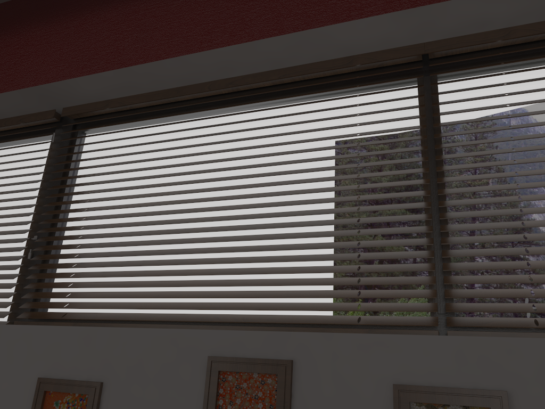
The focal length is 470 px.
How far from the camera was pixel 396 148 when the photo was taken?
4.78ft

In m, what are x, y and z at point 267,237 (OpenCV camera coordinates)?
(-0.02, 0.10, 1.44)

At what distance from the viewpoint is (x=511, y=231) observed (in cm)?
126

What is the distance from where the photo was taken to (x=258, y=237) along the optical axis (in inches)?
57.1

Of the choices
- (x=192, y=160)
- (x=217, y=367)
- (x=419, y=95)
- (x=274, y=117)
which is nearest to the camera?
(x=217, y=367)

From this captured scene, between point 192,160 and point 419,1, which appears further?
point 192,160

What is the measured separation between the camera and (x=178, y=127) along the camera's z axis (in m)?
1.80

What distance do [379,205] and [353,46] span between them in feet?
1.71

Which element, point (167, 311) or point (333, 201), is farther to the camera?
point (167, 311)

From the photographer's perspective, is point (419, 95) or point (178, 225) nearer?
point (419, 95)

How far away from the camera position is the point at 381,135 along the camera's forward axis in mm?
1492

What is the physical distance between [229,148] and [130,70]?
45 centimetres

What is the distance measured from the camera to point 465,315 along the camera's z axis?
123 cm

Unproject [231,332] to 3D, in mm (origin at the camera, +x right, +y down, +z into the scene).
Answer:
(-93, 292, 1078)

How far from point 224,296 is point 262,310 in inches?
5.2

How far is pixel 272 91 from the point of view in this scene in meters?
1.67

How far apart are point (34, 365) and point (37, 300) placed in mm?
549

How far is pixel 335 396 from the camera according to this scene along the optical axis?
95cm

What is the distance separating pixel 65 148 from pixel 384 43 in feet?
4.32

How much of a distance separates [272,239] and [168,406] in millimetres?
599

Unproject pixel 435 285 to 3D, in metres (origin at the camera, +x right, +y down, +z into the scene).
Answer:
(0.44, 0.22, 1.27)

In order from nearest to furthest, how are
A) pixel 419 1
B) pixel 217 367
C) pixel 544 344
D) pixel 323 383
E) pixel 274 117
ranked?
pixel 544 344 → pixel 323 383 → pixel 217 367 → pixel 419 1 → pixel 274 117

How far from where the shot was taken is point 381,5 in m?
1.37
